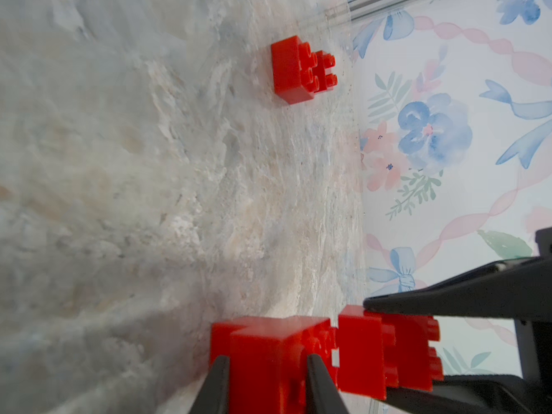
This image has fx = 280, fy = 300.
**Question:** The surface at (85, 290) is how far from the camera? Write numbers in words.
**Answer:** seventy millimetres

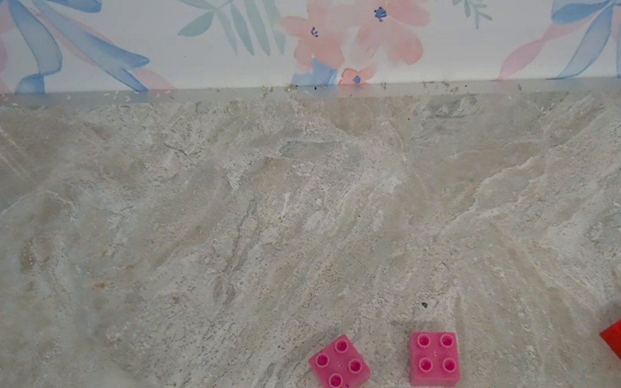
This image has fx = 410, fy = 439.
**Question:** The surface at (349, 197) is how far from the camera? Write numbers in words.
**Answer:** three hundred seventy-six millimetres

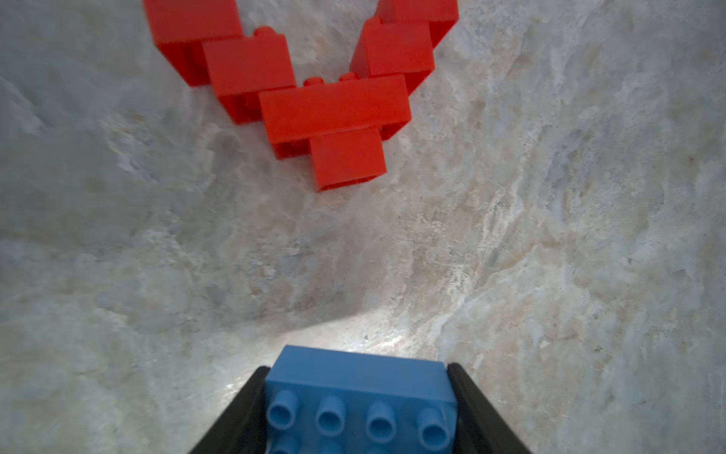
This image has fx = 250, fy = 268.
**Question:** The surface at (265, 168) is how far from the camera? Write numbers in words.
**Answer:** one hundred thirty-four millimetres

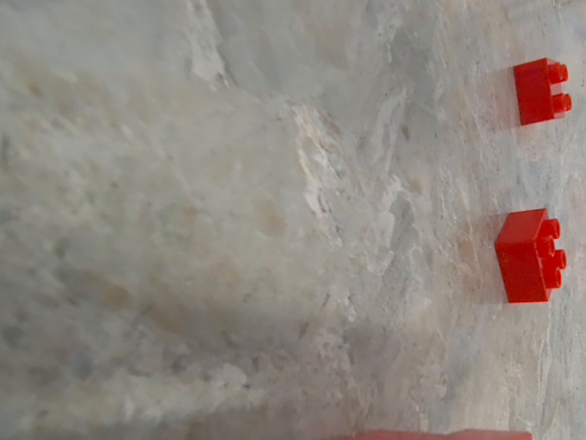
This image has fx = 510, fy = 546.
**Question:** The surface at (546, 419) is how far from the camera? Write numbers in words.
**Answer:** two hundred fifty-eight millimetres

